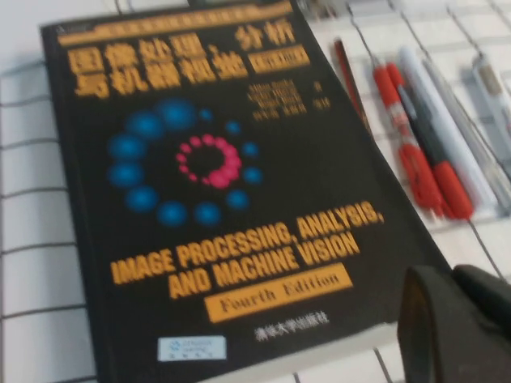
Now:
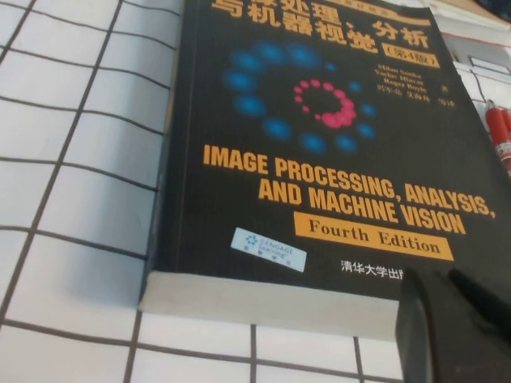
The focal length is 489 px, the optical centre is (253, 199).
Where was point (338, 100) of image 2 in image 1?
[221, 151]
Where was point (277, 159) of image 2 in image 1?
[178, 248]
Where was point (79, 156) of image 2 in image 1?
[16, 304]
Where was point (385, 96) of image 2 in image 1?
[263, 125]
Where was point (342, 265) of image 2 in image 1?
[258, 335]
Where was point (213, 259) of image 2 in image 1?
[147, 380]
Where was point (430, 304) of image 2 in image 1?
on the gripper
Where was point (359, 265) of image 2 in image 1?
[272, 329]
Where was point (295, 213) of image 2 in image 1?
[206, 299]
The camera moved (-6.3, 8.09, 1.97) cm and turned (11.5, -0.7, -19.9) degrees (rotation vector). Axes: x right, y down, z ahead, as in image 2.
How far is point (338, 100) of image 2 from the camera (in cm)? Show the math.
Same point in image 1: (221, 151)
Lens distortion: small
Without the rotation = (221, 151) rotated by (-11.5, 0.7, 19.9) degrees = (228, 241)
Parallax in y = 241 - 100 = 141 px
Pixels from centre = 241 - 199 = 42 px
Depth = (focal length * move down - pixels from centre * move ahead) / parallax = (489 * 8.09 - 42 * 1.97) / 141 = (3956.01 - 82.74) / 141 = 3873.27 / 141 = 27.5 cm
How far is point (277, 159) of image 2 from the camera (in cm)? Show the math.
Same point in image 1: (178, 248)
Lens distortion: small
Without the rotation = (178, 248) rotated by (-11.5, 0.7, 19.9) degrees = (152, 319)
Parallax in y = 319 - 159 = 160 px
Pixels from centre = 319 - 199 = 120 px
Depth = (focal length * move down - pixels from centre * move ahead) / parallax = (489 * 8.09 - 120 * 1.97) / 160 = (3956.01 - 236.4) / 160 = 3719.61 / 160 = 23.2 cm
